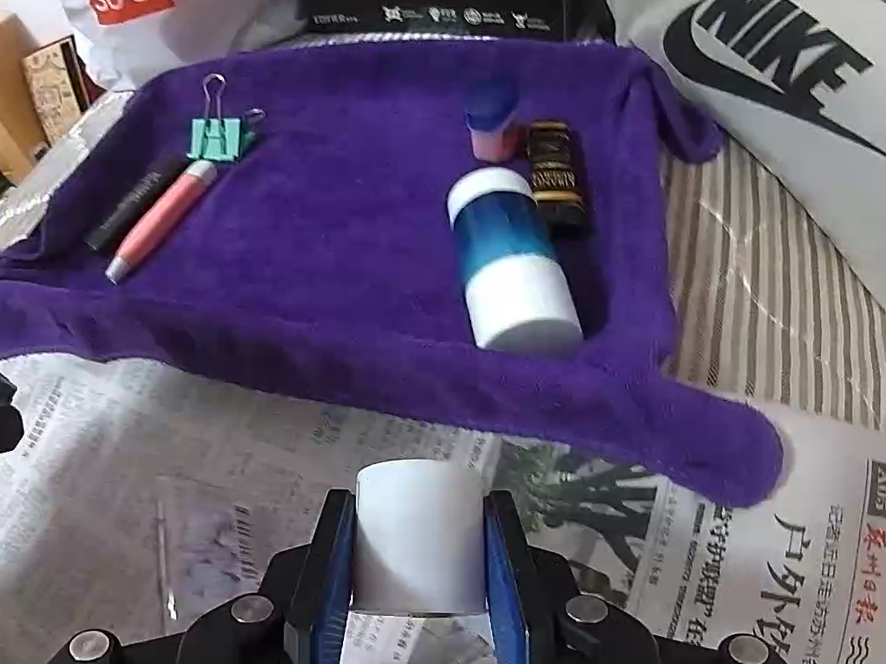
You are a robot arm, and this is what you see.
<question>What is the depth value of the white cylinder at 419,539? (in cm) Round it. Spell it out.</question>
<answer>Ten centimetres</answer>
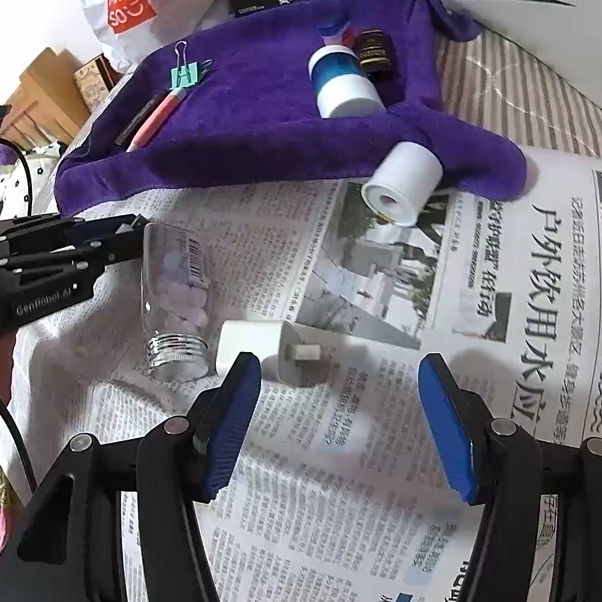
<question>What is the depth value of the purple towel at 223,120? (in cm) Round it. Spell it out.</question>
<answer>Twenty-four centimetres</answer>
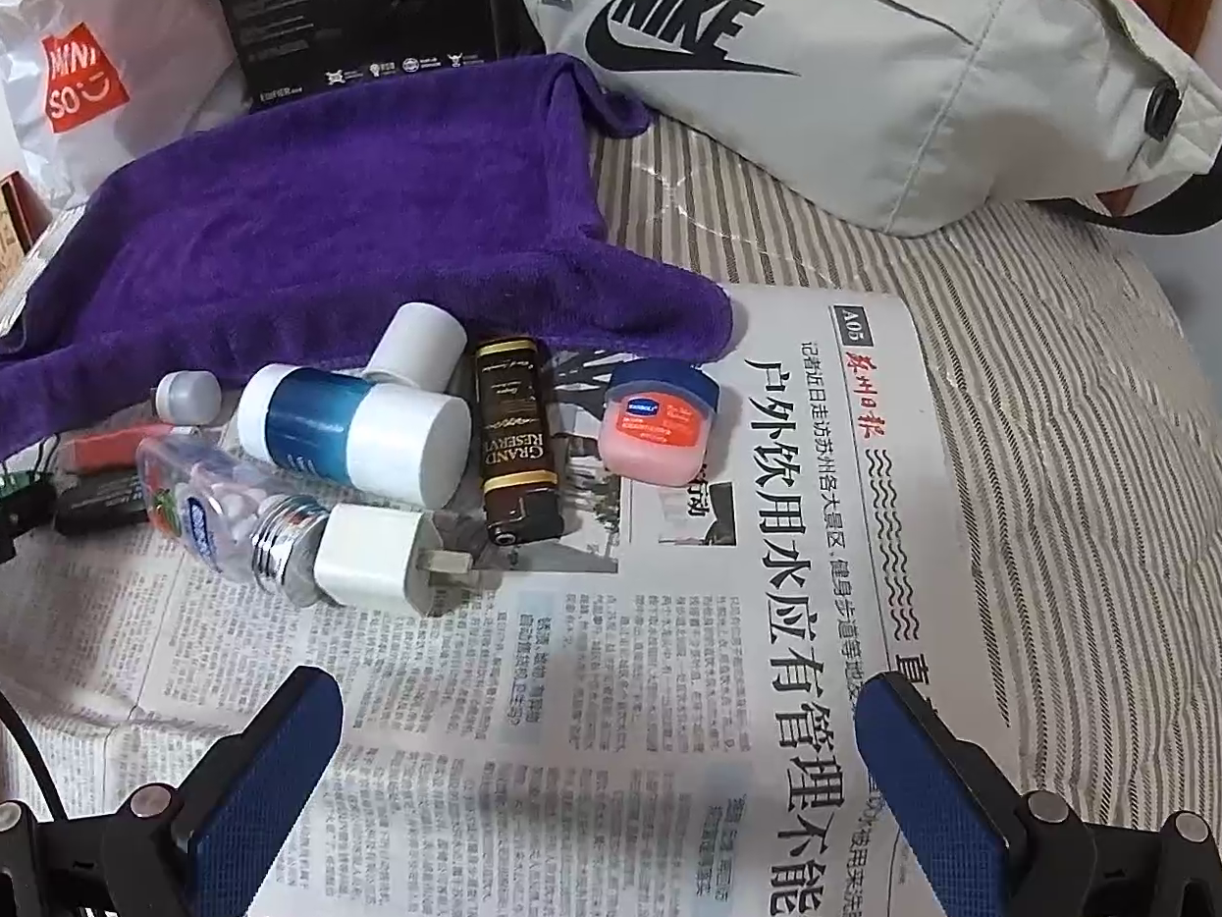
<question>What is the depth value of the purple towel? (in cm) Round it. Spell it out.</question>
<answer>Twenty-six centimetres</answer>
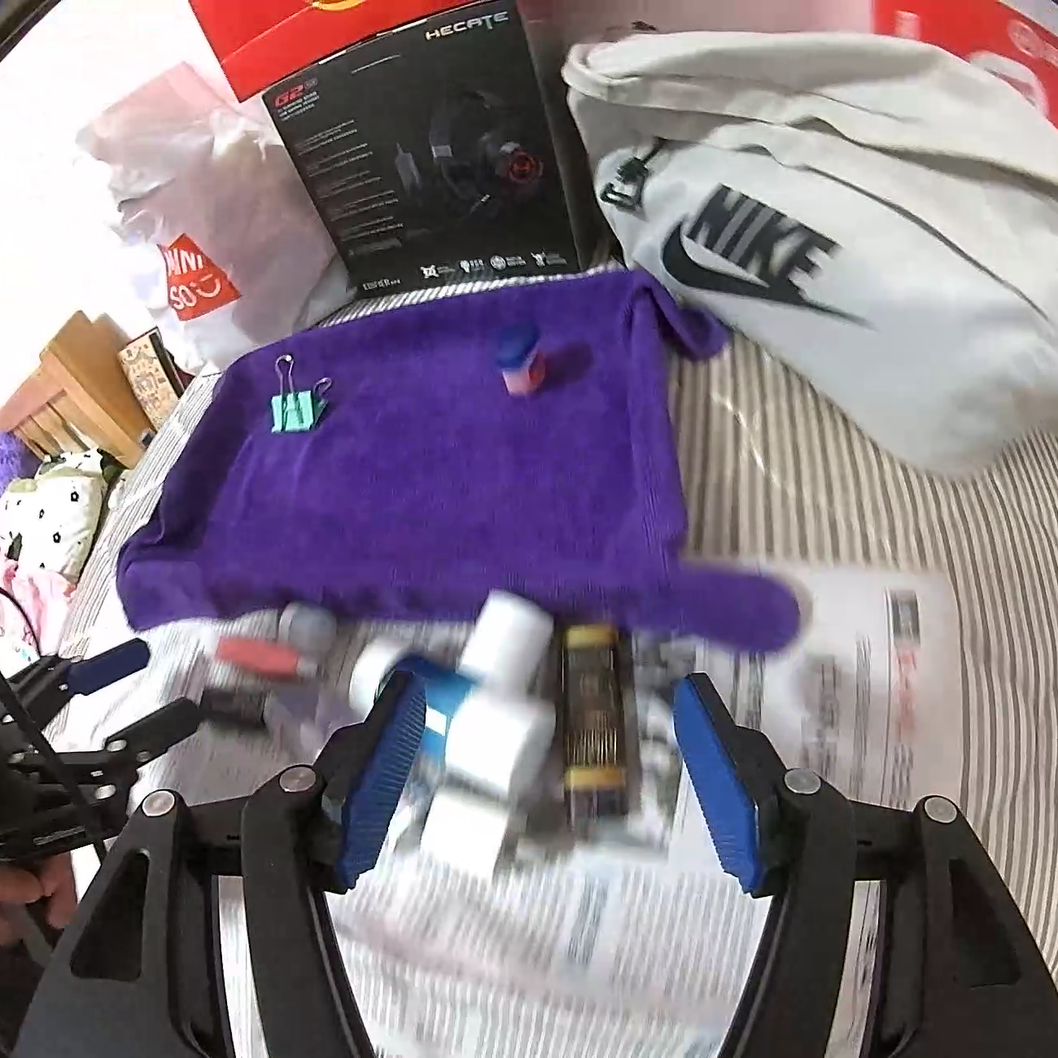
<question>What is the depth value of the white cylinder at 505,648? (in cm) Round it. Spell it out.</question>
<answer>Eighteen centimetres</answer>
